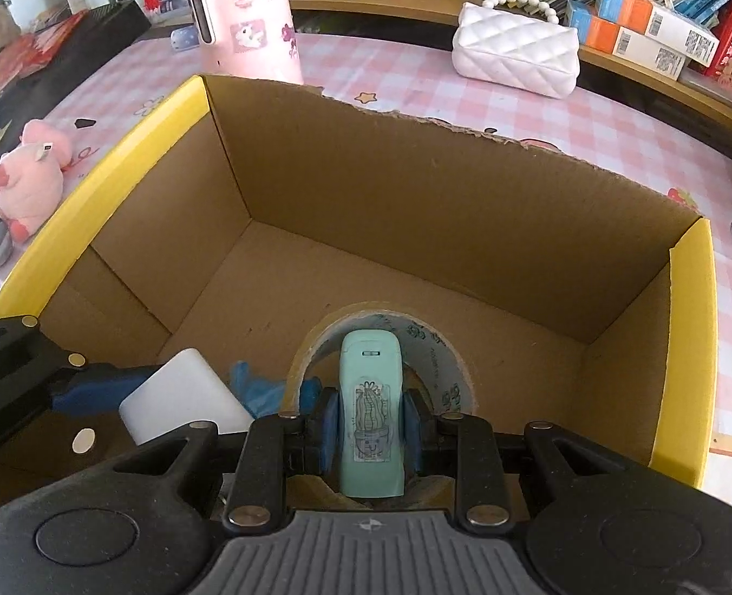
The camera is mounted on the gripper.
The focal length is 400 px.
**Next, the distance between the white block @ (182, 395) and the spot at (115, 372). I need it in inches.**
1.1 in

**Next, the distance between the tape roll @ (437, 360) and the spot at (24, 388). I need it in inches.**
6.5 in

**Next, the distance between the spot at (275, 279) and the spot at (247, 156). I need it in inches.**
3.0 in

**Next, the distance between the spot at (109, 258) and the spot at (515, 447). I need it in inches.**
7.1 in

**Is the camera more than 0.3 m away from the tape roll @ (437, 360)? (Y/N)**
N.

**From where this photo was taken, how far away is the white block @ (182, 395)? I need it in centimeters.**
That's 13.3 cm.

